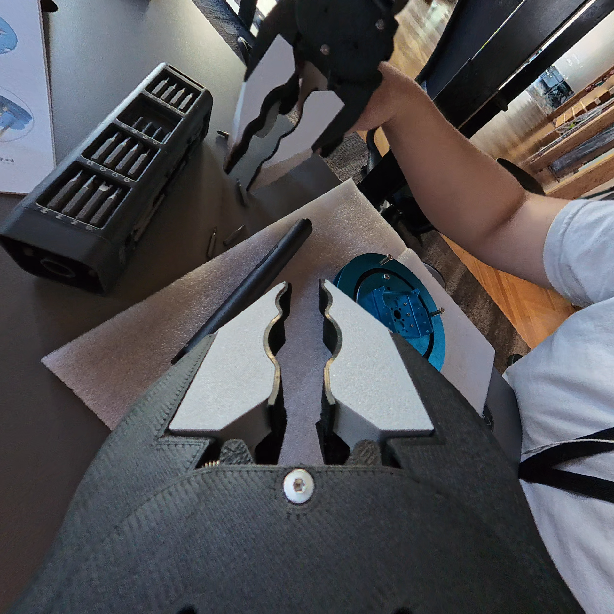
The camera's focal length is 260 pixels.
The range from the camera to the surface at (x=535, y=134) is 493.2 centimeters.
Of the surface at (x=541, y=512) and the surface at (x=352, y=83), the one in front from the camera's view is the surface at (x=352, y=83).
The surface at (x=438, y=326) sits 23.9 centimeters from the camera.
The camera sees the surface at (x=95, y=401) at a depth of 12.9 centimeters.
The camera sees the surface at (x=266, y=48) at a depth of 19.2 centimeters.
